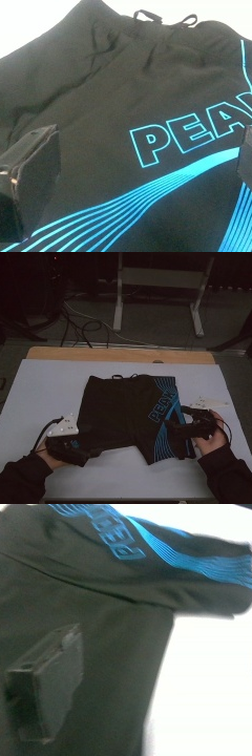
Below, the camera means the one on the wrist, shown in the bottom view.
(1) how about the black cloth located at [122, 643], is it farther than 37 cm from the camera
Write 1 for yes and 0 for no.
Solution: 0
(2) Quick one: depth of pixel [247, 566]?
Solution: 29.6 cm from the camera.
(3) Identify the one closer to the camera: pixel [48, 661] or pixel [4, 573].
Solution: Pixel [48, 661] sits closer.
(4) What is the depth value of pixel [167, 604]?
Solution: About 24.5 cm from the camera.
